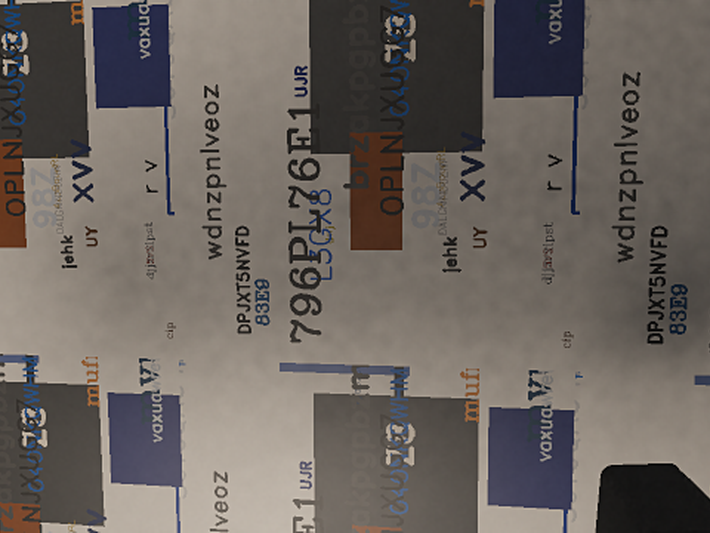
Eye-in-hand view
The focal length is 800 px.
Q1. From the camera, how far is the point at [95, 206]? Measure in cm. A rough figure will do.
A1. 14 centimeters

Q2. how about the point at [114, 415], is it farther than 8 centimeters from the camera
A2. Yes

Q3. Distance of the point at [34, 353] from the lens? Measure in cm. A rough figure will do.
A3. 15 centimeters

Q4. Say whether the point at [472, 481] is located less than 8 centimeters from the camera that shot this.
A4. No

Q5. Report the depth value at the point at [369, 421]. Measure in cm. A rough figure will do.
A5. 14 centimeters

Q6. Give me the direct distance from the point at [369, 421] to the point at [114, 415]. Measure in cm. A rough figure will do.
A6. 5 centimeters

